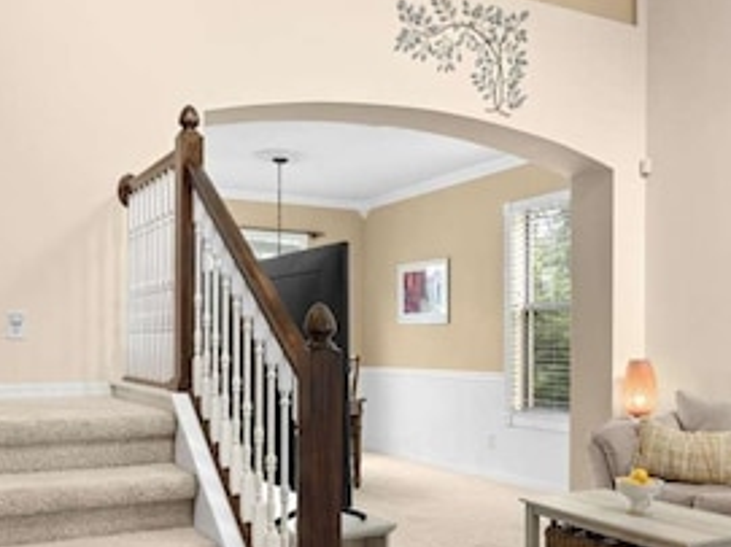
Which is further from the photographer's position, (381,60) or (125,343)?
(381,60)

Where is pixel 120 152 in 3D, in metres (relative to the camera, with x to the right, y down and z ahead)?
(-1.19, -0.57, 4.28)

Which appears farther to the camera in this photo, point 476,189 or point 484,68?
point 476,189

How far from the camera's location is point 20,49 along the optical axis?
4088 millimetres

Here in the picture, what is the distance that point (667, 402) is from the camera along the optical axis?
18.4 feet

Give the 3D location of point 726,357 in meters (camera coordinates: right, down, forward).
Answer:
(2.21, 0.52, 5.26)

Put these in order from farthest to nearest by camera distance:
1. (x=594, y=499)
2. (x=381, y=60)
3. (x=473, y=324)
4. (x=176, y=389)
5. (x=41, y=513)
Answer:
(x=473, y=324), (x=381, y=60), (x=594, y=499), (x=176, y=389), (x=41, y=513)

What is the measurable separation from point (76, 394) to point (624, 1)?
432cm

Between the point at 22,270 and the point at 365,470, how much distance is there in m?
4.72

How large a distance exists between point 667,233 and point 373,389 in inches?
173

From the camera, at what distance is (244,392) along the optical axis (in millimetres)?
2637

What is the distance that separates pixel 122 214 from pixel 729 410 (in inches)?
137

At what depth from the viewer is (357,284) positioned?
976cm

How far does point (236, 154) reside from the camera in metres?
7.62

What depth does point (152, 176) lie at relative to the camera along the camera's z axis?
3789 mm

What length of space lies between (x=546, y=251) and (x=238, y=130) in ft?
8.78

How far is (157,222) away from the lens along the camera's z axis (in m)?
3.73

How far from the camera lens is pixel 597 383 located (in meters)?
5.78

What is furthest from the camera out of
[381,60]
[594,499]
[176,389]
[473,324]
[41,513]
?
[473,324]

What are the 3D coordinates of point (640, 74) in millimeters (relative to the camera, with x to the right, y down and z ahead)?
(1838, -1311, 5943)

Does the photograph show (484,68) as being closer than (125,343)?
No

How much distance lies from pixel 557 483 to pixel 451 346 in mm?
1873

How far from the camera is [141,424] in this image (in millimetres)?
3071
